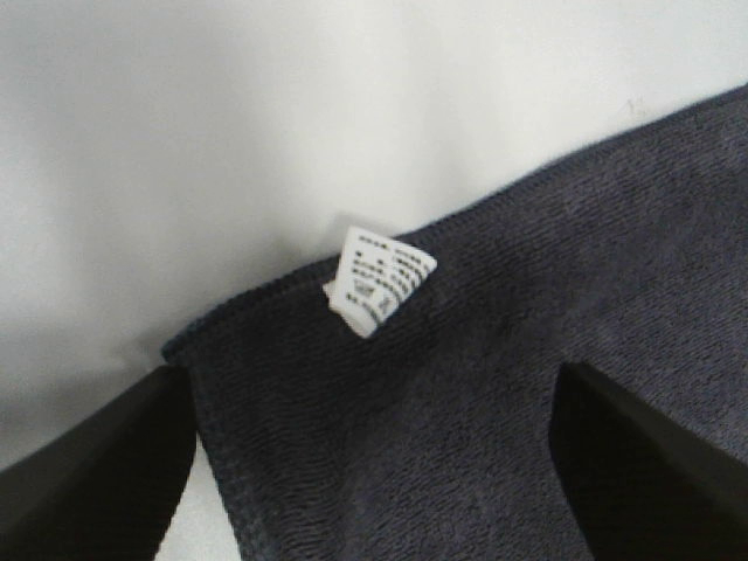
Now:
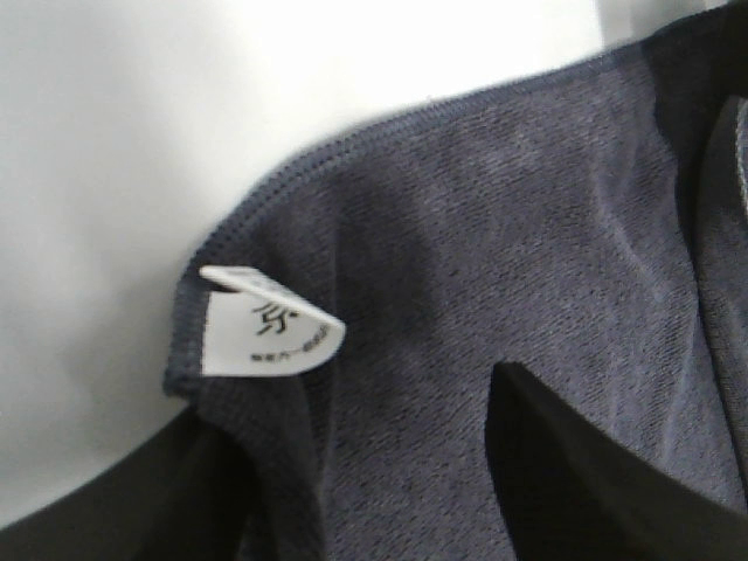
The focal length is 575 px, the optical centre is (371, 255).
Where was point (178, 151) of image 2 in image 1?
[435, 157]
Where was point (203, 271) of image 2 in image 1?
moved
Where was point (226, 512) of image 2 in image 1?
on the gripper
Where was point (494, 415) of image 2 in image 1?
on the gripper
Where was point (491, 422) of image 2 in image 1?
on the gripper
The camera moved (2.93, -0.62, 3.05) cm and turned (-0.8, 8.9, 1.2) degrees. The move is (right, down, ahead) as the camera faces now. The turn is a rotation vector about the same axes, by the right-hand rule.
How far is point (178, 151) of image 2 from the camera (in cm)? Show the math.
Match in image 1: (435, 157)
Lens distortion: small
Without the rotation = (435, 157) rotated by (0.8, -8.9, -1.2) degrees = (343, 149)
Parallax in x = 343 - 178 = 165 px
Pixels from centre = 343 - 371 = -28 px
Depth = (focal length * move right - pixels from centre * move ahead) / parallax = (575 * 2.93 - (-28) * 3.05) / 165 = (1684.75 - (-85.4)) / 165 = 1770.15 / 165 = 10.7 cm
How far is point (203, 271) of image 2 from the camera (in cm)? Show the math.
Match in image 1: it moved, so can't triangulate
Depth by eye: about 10.4 cm
